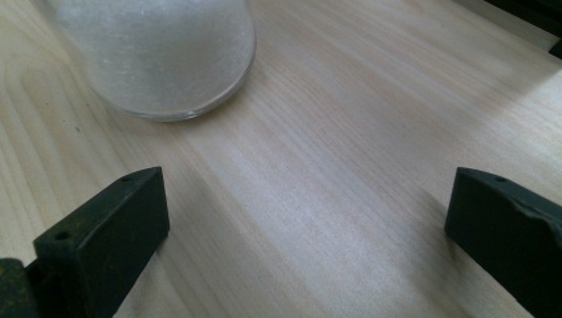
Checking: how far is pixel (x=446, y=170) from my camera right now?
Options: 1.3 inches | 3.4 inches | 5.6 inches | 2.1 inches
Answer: 5.6 inches
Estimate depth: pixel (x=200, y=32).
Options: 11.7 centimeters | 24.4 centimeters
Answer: 11.7 centimeters
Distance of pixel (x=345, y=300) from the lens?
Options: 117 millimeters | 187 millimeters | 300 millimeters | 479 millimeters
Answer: 117 millimeters
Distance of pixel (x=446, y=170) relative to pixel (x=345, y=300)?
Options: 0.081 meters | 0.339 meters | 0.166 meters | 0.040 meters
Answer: 0.081 meters
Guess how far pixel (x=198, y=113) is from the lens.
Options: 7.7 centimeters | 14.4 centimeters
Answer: 14.4 centimeters
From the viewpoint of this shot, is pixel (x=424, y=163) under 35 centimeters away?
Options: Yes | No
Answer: Yes
